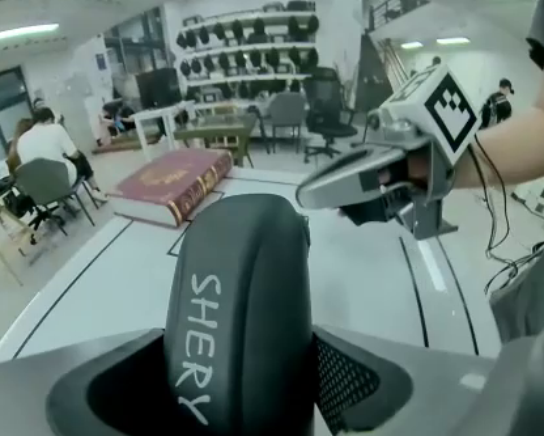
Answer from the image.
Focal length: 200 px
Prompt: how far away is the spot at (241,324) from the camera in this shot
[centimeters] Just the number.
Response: 6.9

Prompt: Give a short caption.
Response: Gripper over a white table with a red book

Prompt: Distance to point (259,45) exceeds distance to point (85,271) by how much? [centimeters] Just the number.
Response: 199.5

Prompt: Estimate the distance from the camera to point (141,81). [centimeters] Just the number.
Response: 182.3

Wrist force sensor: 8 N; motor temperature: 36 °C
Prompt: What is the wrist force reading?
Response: 8 N

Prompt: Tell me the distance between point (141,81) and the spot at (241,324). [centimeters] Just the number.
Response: 290.0

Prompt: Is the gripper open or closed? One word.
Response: Open

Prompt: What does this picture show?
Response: A wrist camera view of a white table with a thick dark red book on it, a hand-held gripper device with a black-and-white marker to the right, and people and chairs in the room behind.

